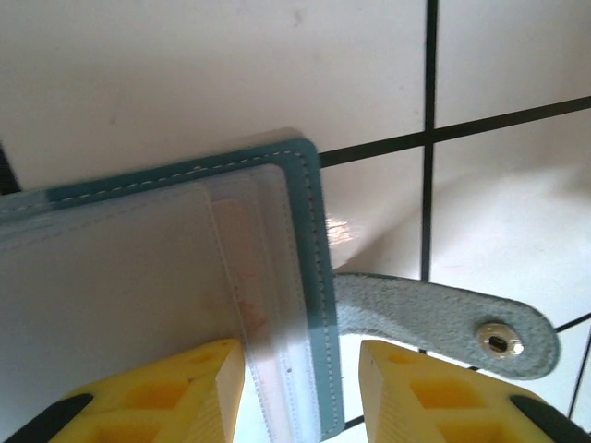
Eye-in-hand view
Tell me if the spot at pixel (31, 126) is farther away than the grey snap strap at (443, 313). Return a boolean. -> false
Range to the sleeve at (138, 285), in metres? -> The depth is 0.084 metres.
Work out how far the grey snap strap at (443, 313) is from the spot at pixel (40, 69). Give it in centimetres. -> Somewhere around 10.6 centimetres.
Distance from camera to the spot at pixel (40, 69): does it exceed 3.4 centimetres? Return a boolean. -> true
